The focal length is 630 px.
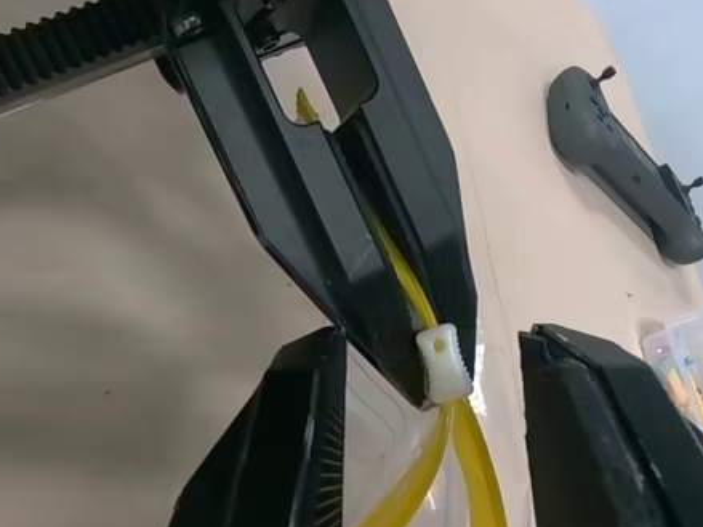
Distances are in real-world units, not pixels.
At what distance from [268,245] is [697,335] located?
486 mm

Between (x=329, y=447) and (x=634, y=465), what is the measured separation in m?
0.03

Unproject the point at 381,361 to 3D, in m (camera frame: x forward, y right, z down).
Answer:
(0.100, 0.005, 0.016)

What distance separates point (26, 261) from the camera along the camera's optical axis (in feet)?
0.52

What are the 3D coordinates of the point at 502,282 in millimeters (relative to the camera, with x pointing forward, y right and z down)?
(326, 79, 10)

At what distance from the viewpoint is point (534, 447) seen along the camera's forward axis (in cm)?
8.7

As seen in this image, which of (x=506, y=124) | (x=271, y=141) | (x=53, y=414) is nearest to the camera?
(x=271, y=141)

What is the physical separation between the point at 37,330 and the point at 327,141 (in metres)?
0.10

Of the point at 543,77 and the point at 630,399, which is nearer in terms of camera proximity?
the point at 630,399

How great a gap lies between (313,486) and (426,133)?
0.06 metres

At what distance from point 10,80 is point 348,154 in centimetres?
5.9

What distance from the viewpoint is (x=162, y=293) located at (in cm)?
18.0

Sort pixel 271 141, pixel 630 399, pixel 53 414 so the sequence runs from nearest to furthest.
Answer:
pixel 630 399 → pixel 271 141 → pixel 53 414

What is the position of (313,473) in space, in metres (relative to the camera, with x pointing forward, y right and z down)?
(0.065, -0.004, 0.022)

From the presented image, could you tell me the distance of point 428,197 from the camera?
103 millimetres

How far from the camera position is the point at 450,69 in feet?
1.29

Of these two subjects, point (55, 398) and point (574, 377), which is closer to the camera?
point (574, 377)

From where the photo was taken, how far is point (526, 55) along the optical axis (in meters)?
0.50

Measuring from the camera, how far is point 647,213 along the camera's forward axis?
0.50m

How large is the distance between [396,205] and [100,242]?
104 millimetres

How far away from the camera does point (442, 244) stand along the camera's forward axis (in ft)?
0.34

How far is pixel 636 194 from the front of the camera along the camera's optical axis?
1.593 feet

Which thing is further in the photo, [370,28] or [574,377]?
[370,28]
